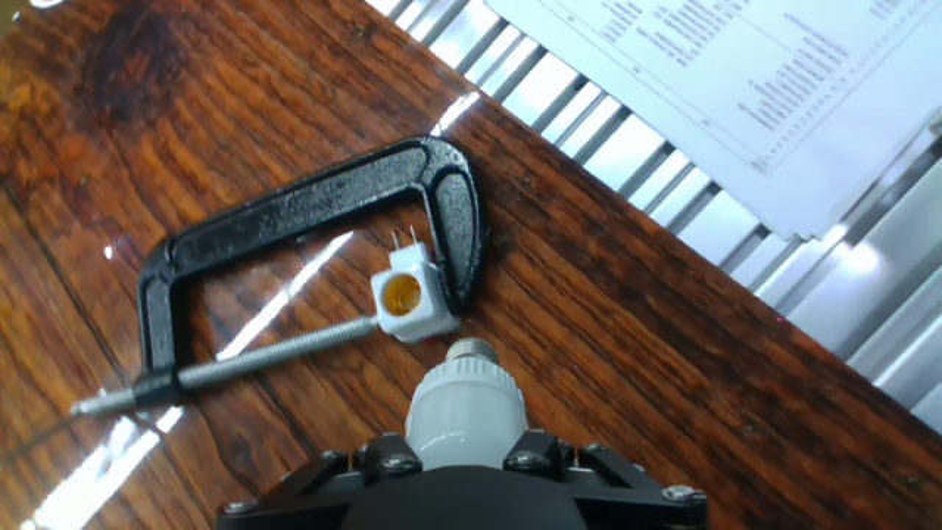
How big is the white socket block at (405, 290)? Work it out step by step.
Actual span ~ 5.9 cm
Edge pixels: (390, 254), (424, 335)
Span in the image = sqrt((424 - 390)**2 + (335 - 254)**2) = 88 px
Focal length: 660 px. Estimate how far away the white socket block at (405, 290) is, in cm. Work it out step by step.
Depth = focal length * actual span / span in the image = 660 * 5.9 / 88 = 44.3 cm
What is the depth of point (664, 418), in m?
0.41
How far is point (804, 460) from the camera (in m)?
0.38
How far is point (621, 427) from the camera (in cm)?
41.3
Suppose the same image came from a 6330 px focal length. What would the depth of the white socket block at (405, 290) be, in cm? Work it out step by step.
Depth = focal length * actual span / span in the image = 6330 * 5.9 / 88 = 424.4 cm
